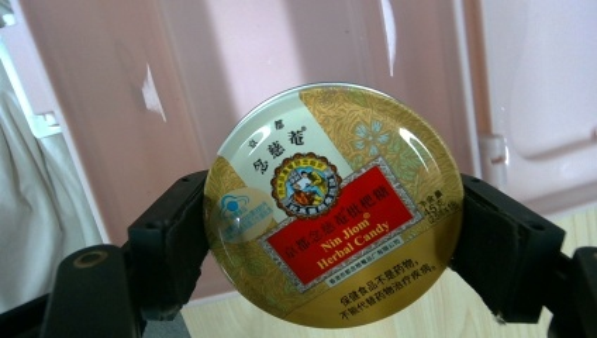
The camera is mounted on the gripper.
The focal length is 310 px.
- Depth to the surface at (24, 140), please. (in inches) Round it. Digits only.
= 10
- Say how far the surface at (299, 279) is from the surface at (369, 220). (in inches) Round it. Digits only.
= 1
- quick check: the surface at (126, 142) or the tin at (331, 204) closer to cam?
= tin at (331, 204)
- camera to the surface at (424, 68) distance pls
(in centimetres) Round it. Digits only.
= 24
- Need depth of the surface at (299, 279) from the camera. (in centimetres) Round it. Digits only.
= 8
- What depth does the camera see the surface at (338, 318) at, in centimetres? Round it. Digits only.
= 8
